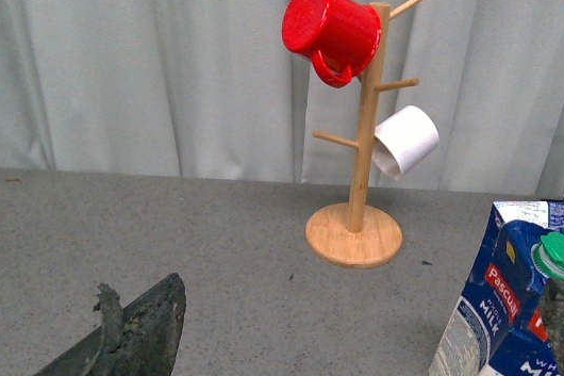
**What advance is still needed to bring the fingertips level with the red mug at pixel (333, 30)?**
The axial distance from the jaws to the red mug at pixel (333, 30) is 321 mm.

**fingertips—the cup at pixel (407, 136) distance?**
The gap between the jaw tips and the cup at pixel (407, 136) is about 417 mm.

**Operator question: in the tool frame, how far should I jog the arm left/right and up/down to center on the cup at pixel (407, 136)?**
In the gripper frame, pointing the fingers straight at the cup at pixel (407, 136) calls for a shift of 92 mm right and 105 mm down.

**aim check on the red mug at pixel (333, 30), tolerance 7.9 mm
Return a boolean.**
False

